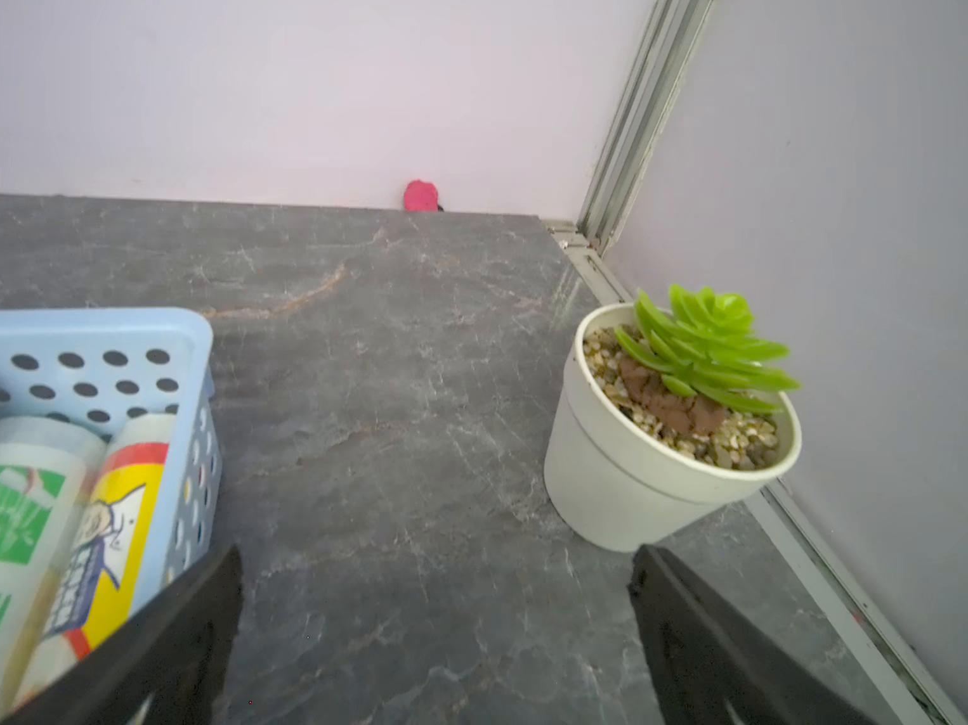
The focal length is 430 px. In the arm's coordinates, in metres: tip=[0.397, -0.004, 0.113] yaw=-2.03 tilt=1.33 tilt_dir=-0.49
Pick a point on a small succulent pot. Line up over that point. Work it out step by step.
Small succulent pot: at (632, 485)
Where the gripper would land: (397, 699)
Gap right in the image ~ 0.086 m
Gap up in the image ~ 0.055 m
Image right, in the arm's axes = (cos(yaw), sin(yaw)) = (cos(-2.03), sin(-2.03)) = (-0.443, -0.896)
Image up, in the arm's axes = (-sin(yaw), cos(yaw)) = (0.896, -0.443)
Move = gap right * image right + gap up * image up = 0.086 * (-0.443, -0.896) + 0.055 * (0.896, -0.443) = (0.011, -0.101) m
Target = tip + move = (0.397, -0.004) + (0.011, -0.101) = (0.408, -0.105) m
Distance to move = sqrt(0.011**2 + (-0.101)**2) = 0.102 m
Lined up already (within 0.02 m)? 0.102 >= 0.02, so no
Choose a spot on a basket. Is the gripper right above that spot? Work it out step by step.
Basket: at (18, 327)
Where the gripper would land: (397, 699)
Gap right in the image ~ -0.153 m
Gap up in the image ~ 0.081 m
Image right, in the arm's axes = (cos(yaw), sin(yaw)) = (cos(-2.03), sin(-2.03)) = (-0.443, -0.896)
Image up, in the arm's axes = (-sin(yaw), cos(yaw)) = (0.896, -0.443)
Move = gap right * image right + gap up * image up = -0.153 * (-0.443, -0.896) + 0.081 * (0.896, -0.443) = (0.140, 0.101) m
Target = tip + move = (0.397, -0.004) + (0.140, 0.101) = (0.537, 0.097) m
Distance to move = sqrt(0.140**2 + 0.101**2) = 0.173 m
Lined up (within 0.02 m)? 0.173 >= 0.02, so no
